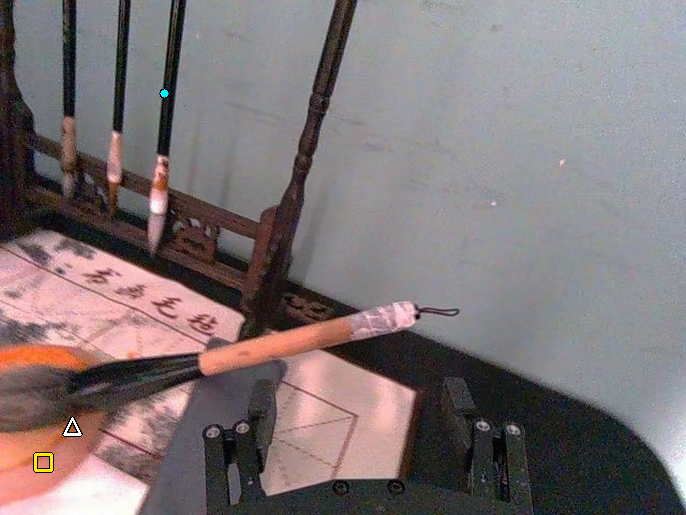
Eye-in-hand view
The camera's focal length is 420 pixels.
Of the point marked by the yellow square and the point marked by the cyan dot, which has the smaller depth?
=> The point marked by the yellow square
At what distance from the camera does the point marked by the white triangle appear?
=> ~0.232 m
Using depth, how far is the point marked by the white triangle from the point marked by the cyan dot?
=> ~0.213 m
